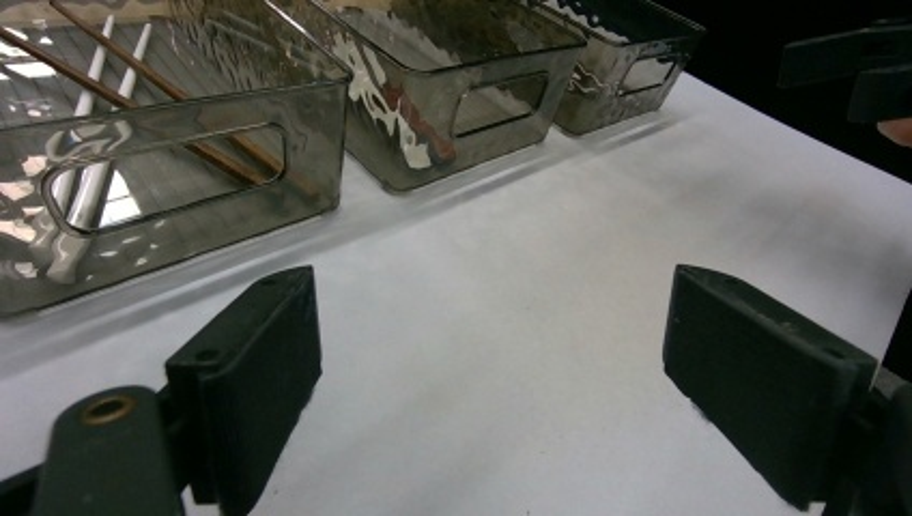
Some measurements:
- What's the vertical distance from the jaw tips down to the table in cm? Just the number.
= 9
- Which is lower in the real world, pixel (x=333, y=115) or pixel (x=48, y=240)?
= pixel (x=48, y=240)
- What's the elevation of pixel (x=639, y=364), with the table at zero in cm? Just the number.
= 0
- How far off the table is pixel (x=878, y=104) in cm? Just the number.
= 12
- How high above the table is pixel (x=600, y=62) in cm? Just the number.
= 6
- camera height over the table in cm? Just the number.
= 17
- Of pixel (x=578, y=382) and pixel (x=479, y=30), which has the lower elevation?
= pixel (x=578, y=382)
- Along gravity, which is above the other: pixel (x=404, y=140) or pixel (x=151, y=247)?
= pixel (x=404, y=140)
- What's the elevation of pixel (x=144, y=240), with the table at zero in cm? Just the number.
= 2
